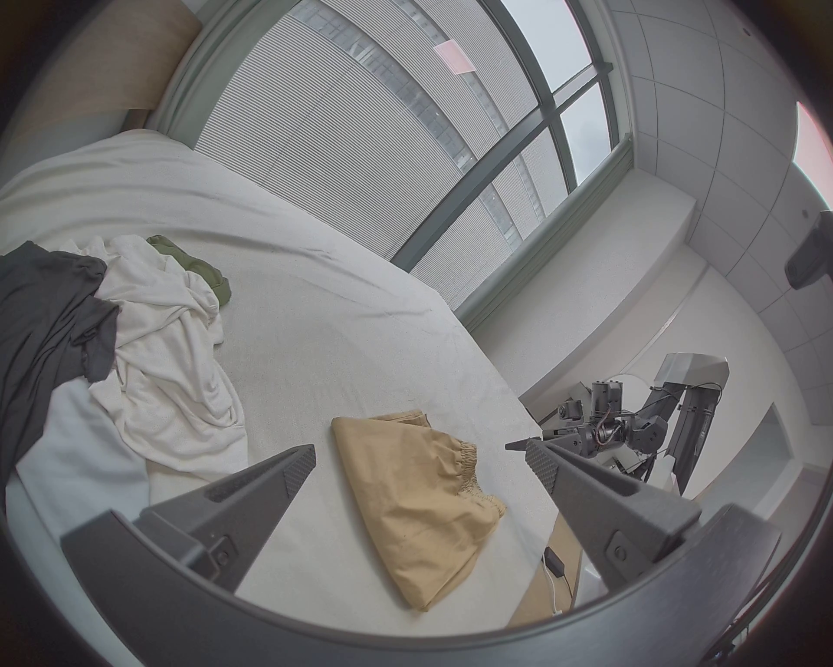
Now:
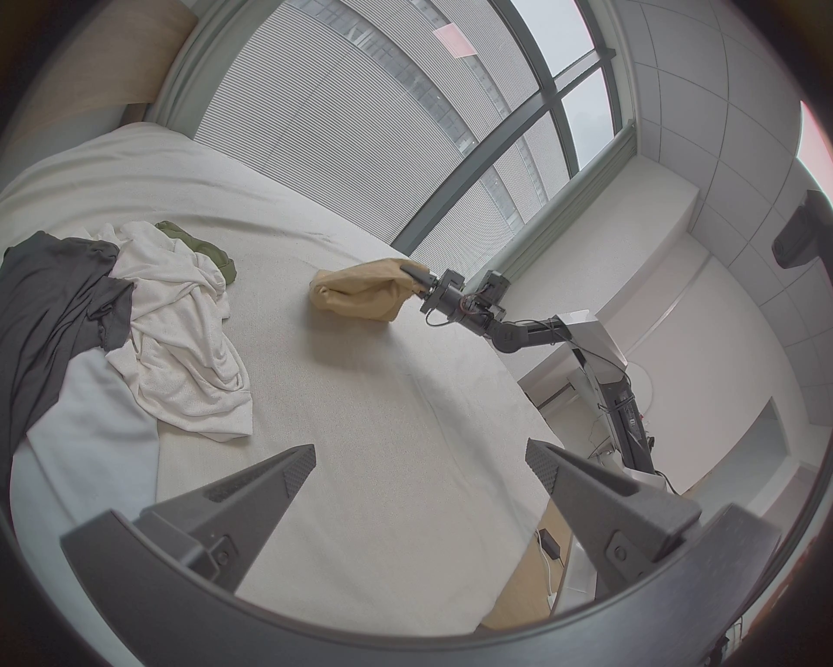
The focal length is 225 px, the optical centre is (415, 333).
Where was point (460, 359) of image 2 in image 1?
[462, 380]
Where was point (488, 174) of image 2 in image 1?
[487, 190]
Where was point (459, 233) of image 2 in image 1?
[458, 249]
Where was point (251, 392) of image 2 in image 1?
[246, 426]
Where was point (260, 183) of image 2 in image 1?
[259, 197]
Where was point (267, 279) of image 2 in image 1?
[263, 300]
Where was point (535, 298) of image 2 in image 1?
[533, 314]
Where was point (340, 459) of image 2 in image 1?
[342, 496]
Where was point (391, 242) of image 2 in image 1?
[390, 259]
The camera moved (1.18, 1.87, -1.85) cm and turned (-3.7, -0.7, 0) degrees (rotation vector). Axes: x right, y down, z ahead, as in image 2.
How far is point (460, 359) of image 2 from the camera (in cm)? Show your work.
Same point in image 1: (462, 380)
Lens distortion: small
With the camera's turn undone = (462, 380) rotated by (3.7, 0.7, 0) degrees = (464, 365)
Disparity in y = 365 - 359 = 6 px, too small to triangulate
Depth: about 77.2 cm
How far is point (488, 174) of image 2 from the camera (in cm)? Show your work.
Same point in image 1: (487, 190)
Lens distortion: too large to triangulate
Depth: about 125.7 cm
